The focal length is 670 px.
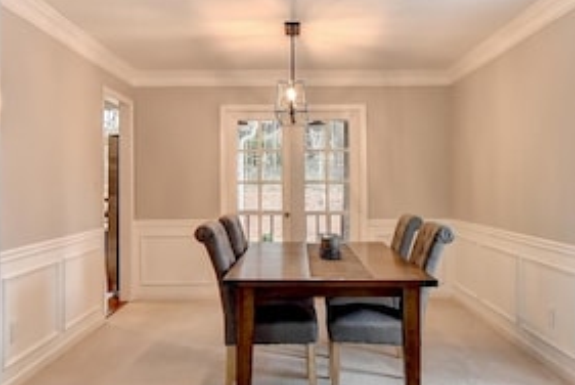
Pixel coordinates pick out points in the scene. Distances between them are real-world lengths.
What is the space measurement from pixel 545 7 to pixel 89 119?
339 cm

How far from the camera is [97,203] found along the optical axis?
5537 millimetres

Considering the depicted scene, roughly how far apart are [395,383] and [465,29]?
8.46ft

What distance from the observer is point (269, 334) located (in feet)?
11.5

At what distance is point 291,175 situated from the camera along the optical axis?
6.86m

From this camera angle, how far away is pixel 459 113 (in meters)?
6.57

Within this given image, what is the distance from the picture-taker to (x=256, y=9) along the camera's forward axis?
4.19 meters

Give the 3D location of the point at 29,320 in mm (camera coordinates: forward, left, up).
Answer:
(4105, 1578, -783)

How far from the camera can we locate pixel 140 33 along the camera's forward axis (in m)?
4.88

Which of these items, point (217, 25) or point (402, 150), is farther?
point (402, 150)

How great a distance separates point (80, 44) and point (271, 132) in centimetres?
242

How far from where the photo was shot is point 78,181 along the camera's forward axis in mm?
5046

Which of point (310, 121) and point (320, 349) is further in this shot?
point (310, 121)

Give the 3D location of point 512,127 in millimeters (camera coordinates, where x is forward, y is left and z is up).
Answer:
(5060, -1679, 480)

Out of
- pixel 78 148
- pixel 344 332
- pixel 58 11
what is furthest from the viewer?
pixel 78 148

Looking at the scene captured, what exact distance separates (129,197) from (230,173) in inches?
40.3

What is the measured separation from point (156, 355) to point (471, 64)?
12.0 feet

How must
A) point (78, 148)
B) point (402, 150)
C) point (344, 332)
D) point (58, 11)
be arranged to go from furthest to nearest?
point (402, 150), point (78, 148), point (58, 11), point (344, 332)

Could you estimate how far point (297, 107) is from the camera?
19.8ft

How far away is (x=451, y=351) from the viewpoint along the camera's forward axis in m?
4.68

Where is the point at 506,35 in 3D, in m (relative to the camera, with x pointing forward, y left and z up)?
(4.99, -1.61, 1.15)

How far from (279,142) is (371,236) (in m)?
1.34
